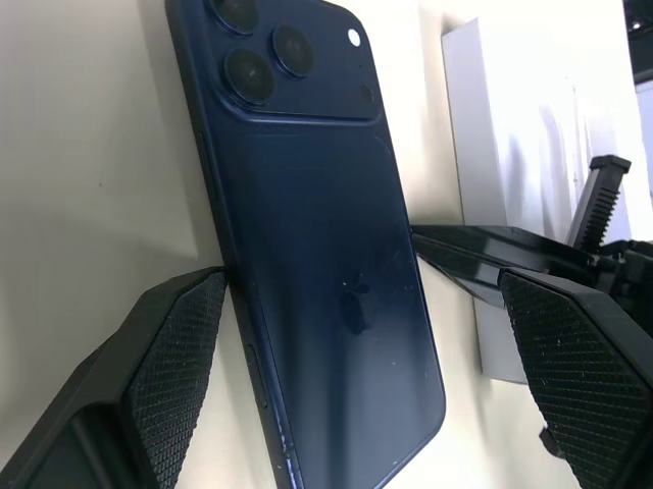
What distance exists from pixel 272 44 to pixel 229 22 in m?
0.01

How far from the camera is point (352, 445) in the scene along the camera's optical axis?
107mm

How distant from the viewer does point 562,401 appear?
0.07 metres

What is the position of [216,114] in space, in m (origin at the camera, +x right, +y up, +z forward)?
(-0.025, 0.031, 0.090)

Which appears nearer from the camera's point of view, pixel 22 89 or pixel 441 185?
pixel 22 89

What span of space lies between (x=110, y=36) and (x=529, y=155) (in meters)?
0.20

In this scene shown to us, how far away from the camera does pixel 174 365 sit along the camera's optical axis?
7.0 centimetres

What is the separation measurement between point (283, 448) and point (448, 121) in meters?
0.16

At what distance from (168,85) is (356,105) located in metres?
0.06

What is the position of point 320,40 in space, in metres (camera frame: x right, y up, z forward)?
(-0.002, 0.063, 0.118)

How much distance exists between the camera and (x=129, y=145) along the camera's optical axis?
9.3 cm

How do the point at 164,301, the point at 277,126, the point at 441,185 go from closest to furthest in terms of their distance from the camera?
the point at 164,301
the point at 277,126
the point at 441,185

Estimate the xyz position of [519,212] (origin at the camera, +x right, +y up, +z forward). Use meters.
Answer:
(0.094, 0.018, 0.195)

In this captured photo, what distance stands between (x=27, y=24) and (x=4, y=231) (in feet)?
0.14

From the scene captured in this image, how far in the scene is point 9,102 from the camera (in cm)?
7.8

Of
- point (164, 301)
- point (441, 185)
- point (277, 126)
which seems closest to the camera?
point (164, 301)

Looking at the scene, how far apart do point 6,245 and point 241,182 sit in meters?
0.05

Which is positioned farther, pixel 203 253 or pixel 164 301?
pixel 203 253

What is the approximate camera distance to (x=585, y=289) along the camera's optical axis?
80 mm

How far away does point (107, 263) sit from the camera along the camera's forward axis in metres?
0.09

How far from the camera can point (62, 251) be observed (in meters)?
0.08

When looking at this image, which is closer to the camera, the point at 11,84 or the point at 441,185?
the point at 11,84

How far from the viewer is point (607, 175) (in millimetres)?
169
